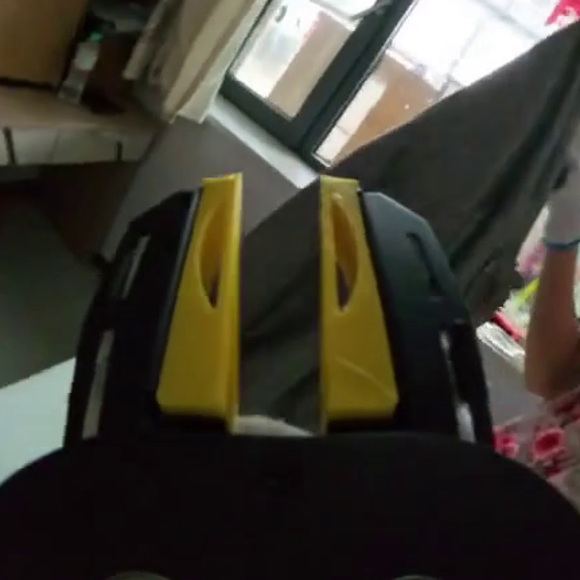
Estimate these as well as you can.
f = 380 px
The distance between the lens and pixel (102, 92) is 4.7 feet.
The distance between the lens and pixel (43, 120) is 3.7 feet.
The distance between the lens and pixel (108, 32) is 3.9 feet.
